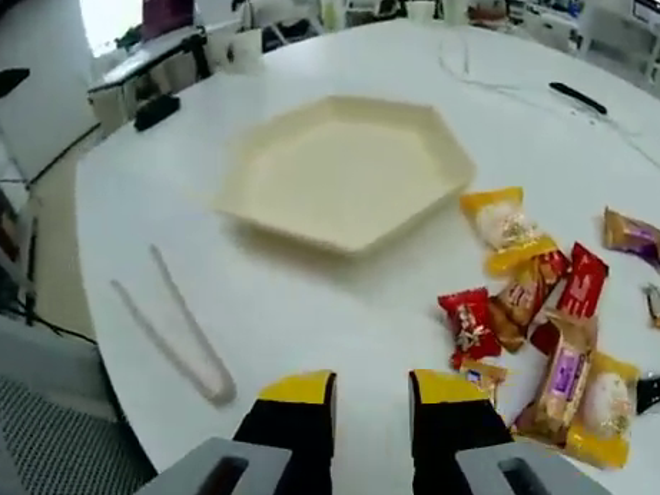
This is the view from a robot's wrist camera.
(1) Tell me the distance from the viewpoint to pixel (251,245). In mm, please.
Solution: Its depth is about 227 mm.
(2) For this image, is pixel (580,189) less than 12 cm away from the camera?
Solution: No.
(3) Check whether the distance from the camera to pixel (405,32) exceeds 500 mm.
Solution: Yes.
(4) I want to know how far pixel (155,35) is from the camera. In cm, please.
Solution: Approximately 63 cm.
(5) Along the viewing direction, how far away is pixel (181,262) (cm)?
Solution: It's about 23 cm away.
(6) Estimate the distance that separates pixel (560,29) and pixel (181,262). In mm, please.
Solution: Around 2743 mm, point to point.
